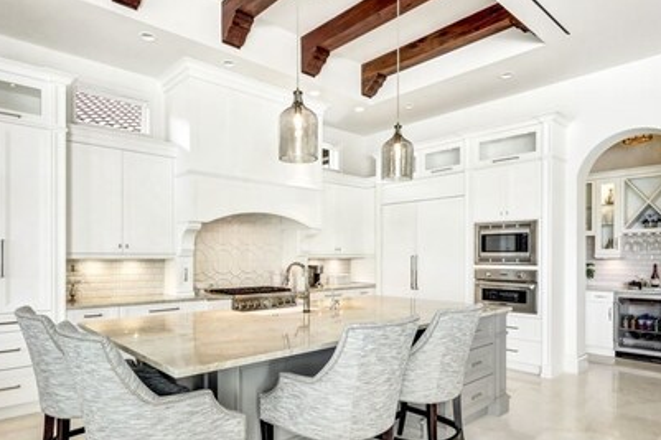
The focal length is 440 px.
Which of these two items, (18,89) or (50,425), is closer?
(50,425)

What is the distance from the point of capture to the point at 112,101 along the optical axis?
4.46 meters

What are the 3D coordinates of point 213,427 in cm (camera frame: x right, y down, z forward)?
(-47, 84, 170)

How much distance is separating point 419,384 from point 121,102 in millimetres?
3940

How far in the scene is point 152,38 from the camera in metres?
3.90

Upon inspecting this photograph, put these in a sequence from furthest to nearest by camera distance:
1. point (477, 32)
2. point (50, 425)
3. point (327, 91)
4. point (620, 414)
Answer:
point (327, 91) > point (477, 32) > point (620, 414) > point (50, 425)

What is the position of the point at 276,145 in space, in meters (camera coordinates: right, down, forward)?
(-0.59, -0.77, 4.91)

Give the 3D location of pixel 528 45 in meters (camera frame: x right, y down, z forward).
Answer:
(1.82, -1.58, 4.34)

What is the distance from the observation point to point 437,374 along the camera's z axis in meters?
2.30

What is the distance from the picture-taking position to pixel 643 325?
207 inches

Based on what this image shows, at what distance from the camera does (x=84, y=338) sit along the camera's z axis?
1489mm

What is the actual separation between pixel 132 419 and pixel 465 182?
4.52 m

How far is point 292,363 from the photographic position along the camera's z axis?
2.37 metres

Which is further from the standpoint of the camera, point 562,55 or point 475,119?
point 475,119

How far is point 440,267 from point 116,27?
13.5 feet

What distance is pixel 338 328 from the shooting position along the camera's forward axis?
7.54 ft

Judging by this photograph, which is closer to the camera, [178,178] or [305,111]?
[305,111]

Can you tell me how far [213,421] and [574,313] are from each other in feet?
14.1

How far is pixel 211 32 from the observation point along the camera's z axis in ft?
13.3

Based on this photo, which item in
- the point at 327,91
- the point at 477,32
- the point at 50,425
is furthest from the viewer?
the point at 327,91

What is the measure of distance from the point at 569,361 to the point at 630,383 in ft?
1.82

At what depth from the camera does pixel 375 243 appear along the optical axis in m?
6.31

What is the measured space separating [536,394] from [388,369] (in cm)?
271
